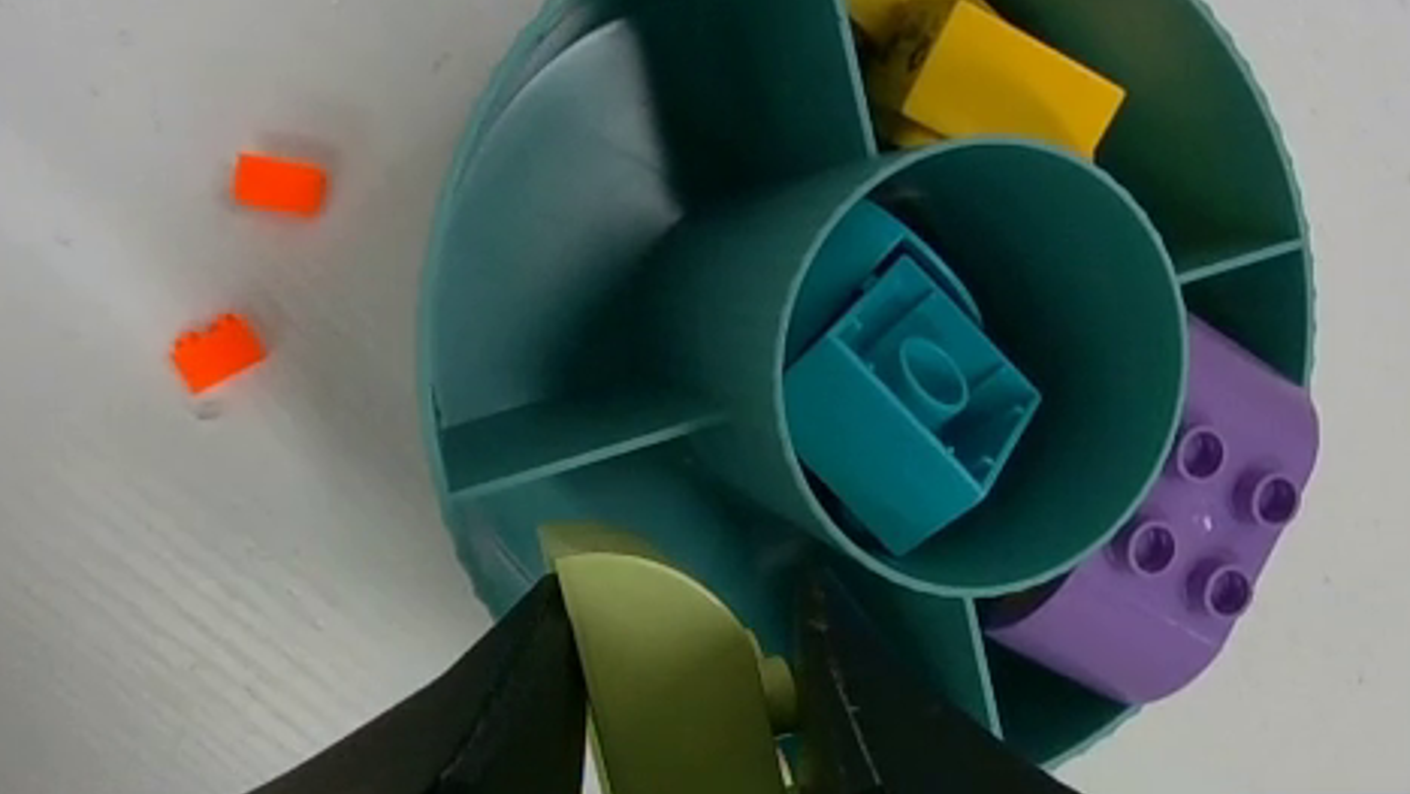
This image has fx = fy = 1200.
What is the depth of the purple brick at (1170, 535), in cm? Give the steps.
Physical span ≈ 6.1 cm
Endpoints: (1069, 680), (1285, 371)
Span in the image = √((1285 - 1069)² + (680 - 371)²) = 377 px
Depth = focal length × physical span / span in the image = 1200 × 6.1 / 377 = 19.4 cm
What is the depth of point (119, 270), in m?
0.24
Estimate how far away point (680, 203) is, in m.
0.24
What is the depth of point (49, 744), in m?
0.24
